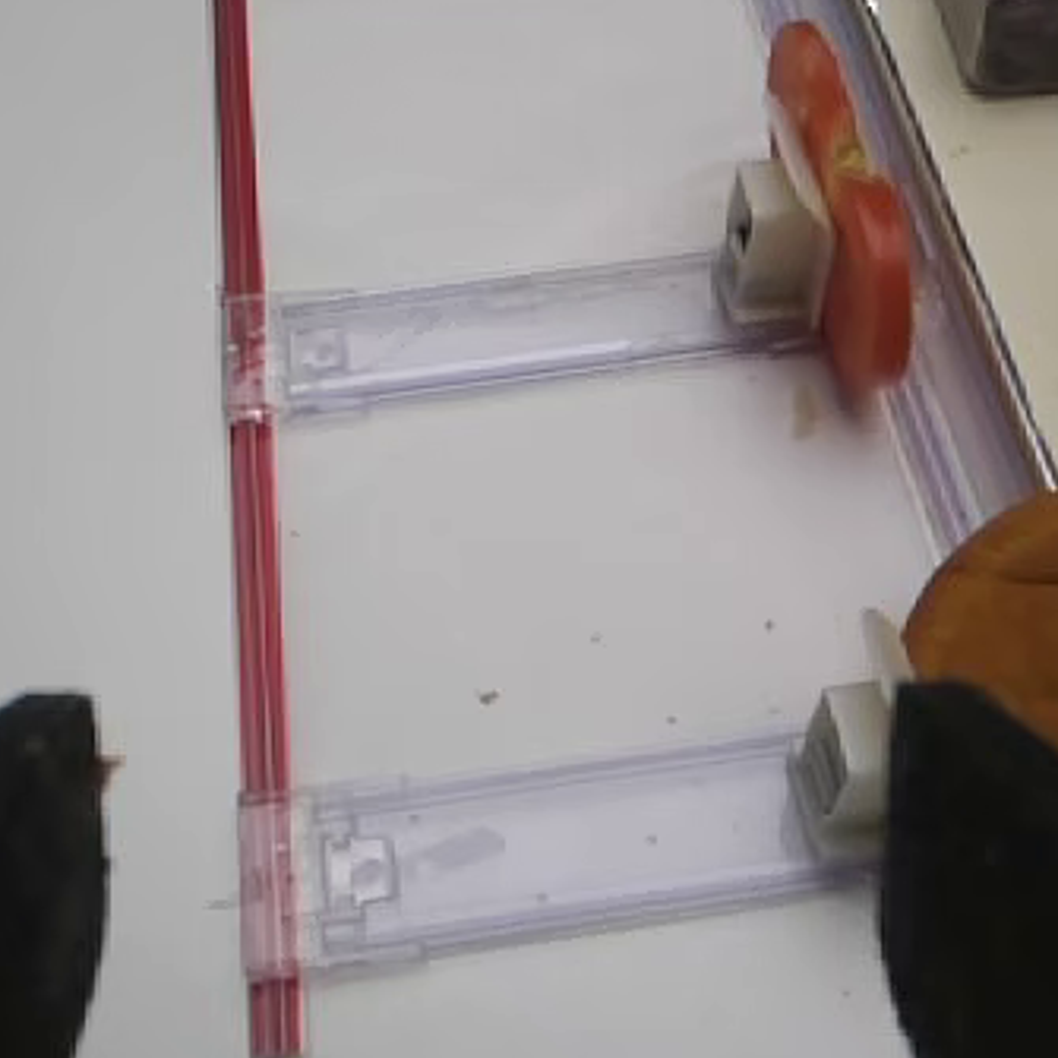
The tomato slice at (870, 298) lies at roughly 34.8 cm from the camera.
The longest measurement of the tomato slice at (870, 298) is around 5.1 cm.
